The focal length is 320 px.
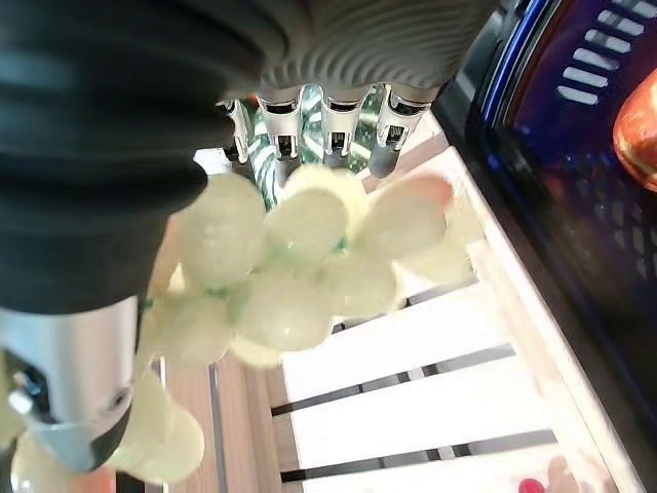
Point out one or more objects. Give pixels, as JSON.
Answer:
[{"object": "grapes", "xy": [309, 248]}]

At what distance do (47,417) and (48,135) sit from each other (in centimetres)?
5.3

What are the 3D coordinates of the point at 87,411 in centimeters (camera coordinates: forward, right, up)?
(6.5, -4.5, -3.0)

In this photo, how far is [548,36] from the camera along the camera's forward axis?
0.861 feet

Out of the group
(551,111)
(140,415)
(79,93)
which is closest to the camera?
(79,93)

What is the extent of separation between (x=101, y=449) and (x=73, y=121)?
7.3cm

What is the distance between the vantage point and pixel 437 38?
0.236 ft

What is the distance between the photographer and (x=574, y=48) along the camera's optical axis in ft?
0.909

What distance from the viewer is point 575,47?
27.7 centimetres

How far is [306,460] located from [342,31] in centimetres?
45.3

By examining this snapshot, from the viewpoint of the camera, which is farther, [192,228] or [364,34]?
[192,228]

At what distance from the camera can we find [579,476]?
0.812 ft

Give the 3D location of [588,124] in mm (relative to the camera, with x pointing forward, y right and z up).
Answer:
(324, 275, 136)

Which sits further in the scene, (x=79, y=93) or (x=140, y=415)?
(x=140, y=415)

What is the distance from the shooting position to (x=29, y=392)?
57 mm

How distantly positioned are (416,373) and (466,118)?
273 millimetres

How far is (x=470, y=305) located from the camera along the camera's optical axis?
13.87 inches

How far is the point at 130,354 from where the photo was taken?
0.067 m
